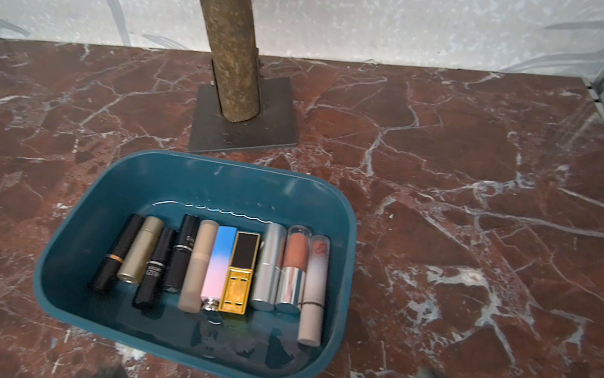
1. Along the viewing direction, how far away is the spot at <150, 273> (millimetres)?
265 mm.
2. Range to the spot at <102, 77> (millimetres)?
498 mm.
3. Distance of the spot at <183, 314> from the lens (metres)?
0.261 m.
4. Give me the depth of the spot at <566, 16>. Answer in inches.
18.8 in.
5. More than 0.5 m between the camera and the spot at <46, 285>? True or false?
False.
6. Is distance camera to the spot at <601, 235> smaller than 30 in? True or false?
True.
